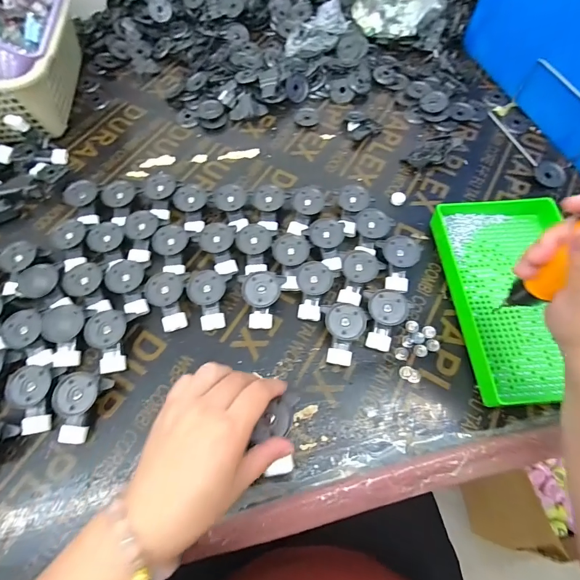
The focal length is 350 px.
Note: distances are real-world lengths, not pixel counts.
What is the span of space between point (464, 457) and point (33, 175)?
0.654 metres

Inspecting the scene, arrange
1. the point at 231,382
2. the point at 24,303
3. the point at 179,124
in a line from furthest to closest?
the point at 179,124 → the point at 24,303 → the point at 231,382

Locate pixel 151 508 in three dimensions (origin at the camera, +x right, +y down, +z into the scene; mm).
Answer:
(-91, 142, 229)

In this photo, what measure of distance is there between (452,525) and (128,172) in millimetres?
1183

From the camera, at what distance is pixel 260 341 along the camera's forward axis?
0.409 m

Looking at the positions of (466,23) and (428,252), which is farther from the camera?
(466,23)

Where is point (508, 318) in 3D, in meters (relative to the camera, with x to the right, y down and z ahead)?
(0.250, 0.033, 0.402)

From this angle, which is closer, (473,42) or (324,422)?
(324,422)

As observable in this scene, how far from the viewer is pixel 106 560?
219 mm

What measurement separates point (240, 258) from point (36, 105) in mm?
372

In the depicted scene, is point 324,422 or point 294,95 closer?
point 324,422

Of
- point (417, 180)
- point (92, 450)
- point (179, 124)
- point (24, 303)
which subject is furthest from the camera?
point (179, 124)

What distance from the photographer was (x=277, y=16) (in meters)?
0.669

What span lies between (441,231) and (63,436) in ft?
1.563

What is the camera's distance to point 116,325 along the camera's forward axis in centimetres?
39.1

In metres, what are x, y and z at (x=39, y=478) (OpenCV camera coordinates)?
(-0.246, 0.186, 0.345)

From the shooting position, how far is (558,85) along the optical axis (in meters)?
0.503

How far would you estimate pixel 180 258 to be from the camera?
443 millimetres

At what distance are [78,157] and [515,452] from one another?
0.682 meters

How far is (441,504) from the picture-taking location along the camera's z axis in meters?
1.006

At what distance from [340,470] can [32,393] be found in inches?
12.65

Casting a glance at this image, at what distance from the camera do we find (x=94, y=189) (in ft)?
1.581

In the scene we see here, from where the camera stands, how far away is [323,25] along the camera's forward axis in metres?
0.646
